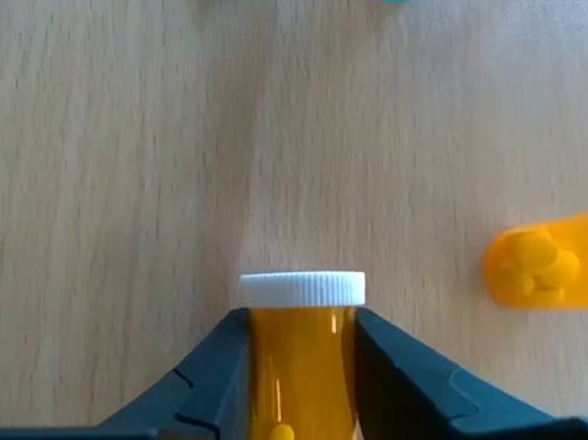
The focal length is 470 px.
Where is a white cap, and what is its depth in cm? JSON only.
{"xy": [300, 288], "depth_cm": 8.9}
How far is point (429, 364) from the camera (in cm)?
7.6
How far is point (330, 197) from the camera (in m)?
0.113
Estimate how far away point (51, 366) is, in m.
0.098
